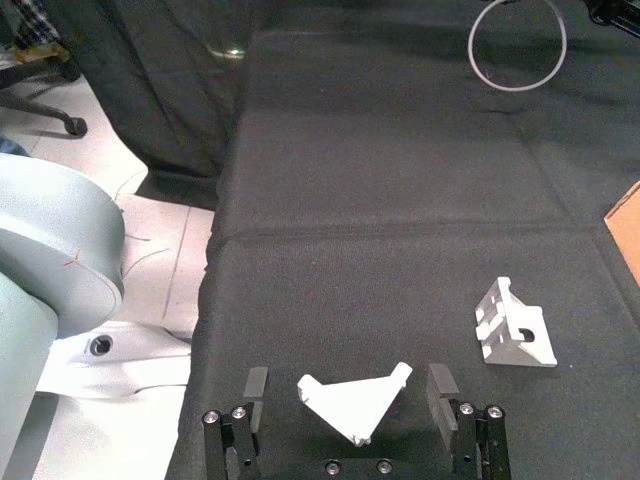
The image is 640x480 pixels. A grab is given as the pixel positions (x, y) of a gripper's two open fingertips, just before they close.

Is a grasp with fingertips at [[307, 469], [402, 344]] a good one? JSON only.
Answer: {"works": true}

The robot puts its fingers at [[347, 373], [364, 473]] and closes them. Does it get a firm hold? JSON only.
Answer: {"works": true}

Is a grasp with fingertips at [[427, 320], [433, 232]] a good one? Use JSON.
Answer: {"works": false, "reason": "misses"}

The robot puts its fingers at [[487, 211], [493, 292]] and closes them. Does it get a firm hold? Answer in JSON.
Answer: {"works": false, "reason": "finger_hits_object"}

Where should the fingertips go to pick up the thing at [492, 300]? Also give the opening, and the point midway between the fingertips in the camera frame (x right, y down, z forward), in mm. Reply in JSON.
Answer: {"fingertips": [[479, 284], [510, 383]], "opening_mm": 59, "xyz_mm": [99, 51, 222]}

